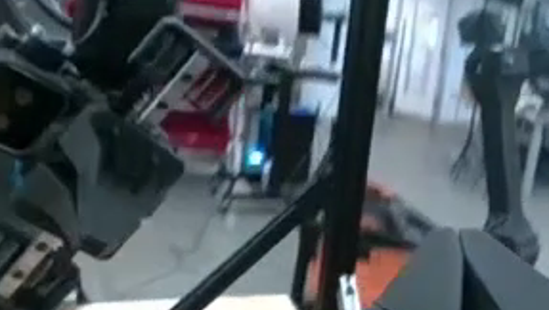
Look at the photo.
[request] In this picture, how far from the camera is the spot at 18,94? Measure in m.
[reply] 0.360
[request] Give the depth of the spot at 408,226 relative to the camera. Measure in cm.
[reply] 261.3
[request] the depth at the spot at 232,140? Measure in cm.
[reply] 465.7
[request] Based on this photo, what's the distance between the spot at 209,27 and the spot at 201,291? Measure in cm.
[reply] 410.2
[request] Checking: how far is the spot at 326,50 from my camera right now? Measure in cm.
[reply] 439.6
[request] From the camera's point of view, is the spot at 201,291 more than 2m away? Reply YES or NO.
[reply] NO
